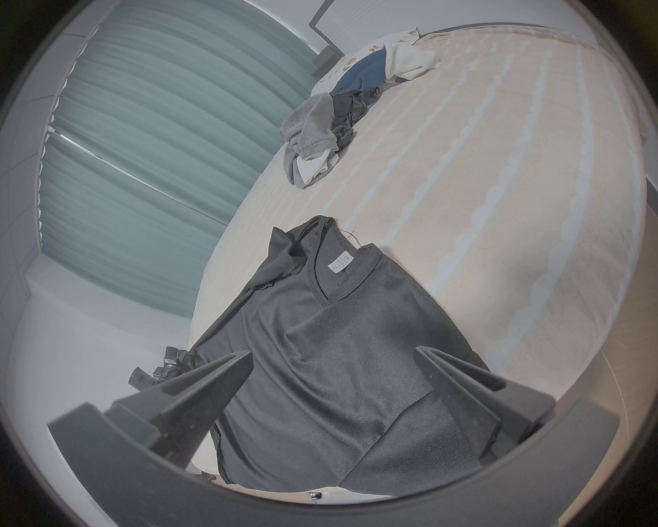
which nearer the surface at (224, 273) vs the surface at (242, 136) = The surface at (224, 273)
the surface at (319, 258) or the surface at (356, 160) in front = The surface at (319, 258)
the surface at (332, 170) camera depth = 361 millimetres
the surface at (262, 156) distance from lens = 1320 millimetres
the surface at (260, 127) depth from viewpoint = 1167 millimetres
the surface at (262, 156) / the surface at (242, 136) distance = 245 millimetres
